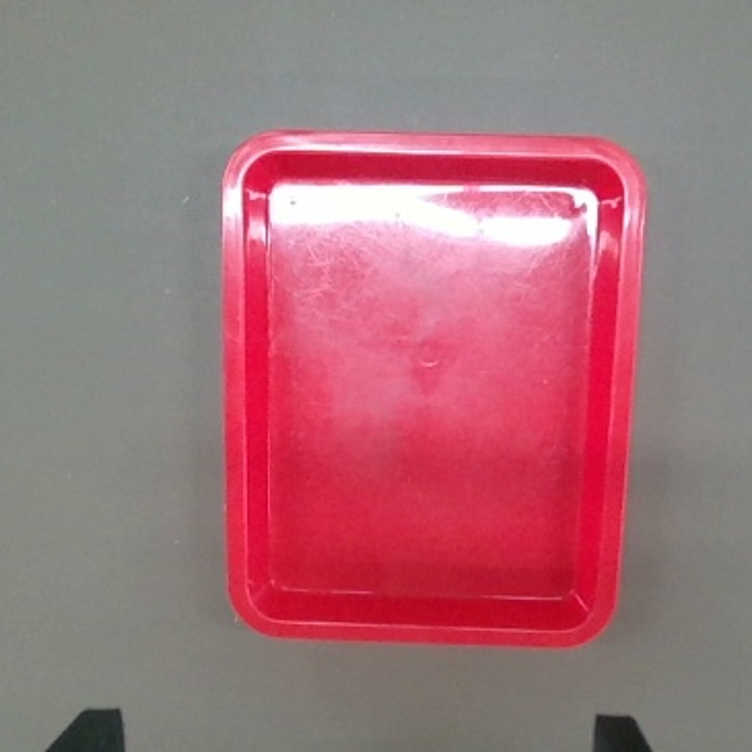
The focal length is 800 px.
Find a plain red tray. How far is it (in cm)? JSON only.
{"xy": [429, 314], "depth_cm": 53.4}
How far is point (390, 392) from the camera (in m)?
0.544
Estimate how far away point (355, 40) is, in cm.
50.7
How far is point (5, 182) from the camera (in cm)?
53.0
